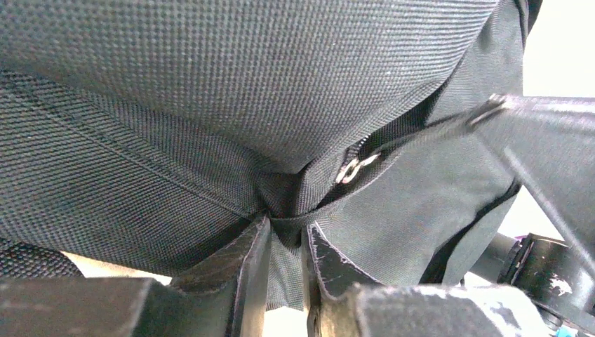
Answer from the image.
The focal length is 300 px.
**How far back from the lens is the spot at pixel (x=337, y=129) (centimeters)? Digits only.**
10.3

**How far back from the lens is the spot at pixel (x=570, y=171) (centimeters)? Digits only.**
9.5

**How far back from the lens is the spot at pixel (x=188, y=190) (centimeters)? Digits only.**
11.2

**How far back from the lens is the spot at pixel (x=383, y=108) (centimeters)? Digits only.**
10.6

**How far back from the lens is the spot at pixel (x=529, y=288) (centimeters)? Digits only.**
31.4

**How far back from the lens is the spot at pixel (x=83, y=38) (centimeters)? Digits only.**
6.8

